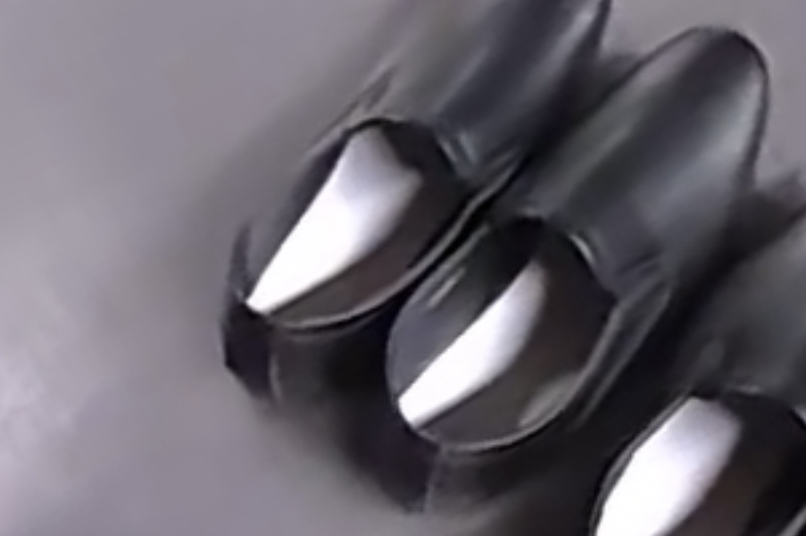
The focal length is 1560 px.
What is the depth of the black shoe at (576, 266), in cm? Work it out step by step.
Opposite edges: (767, 68), (397, 466)
True span parallel to the image plane ≈ 26.3 cm
Apparent span = √((767 − 397)² + (466 − 68)²) = 543 px
Depth = focal length × true span / apparent span = 1560 × 26.3 / 543 = 75.6 cm
